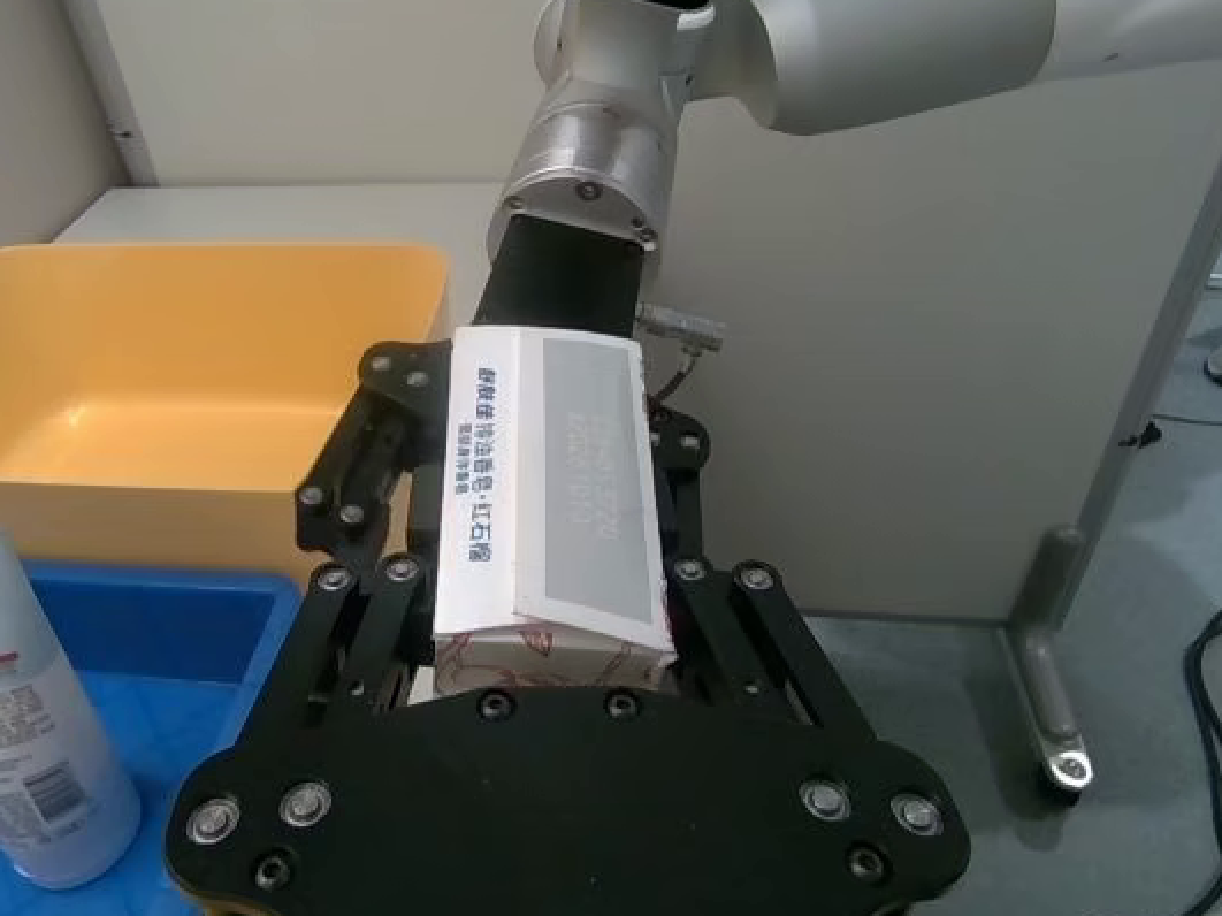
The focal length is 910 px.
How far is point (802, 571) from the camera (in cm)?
113.6
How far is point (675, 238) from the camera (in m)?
0.867
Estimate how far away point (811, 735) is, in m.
0.110
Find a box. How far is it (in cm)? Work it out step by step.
Pixel: (548, 594)
Endpoints: (443, 509), (654, 509)
Span in the image = 654 − 443 = 211 px
Real span ≈ 3.4 cm
Depth = focal length × real span / span in the image = 910 × 3.4 / 211 = 14.7 cm
